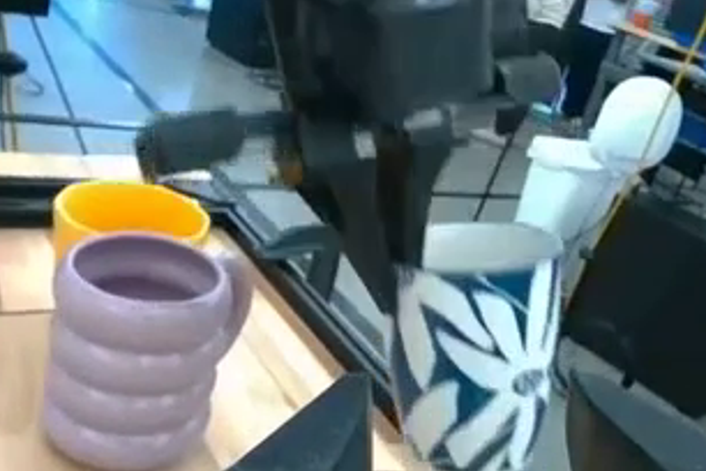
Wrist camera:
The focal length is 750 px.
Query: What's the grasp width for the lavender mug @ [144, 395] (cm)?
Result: It measures about 8.3 centimetres.
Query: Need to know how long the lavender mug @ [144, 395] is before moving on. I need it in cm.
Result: It comes to about 12.3 centimetres.
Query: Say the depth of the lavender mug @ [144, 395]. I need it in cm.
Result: 36.9 centimetres, roughly.
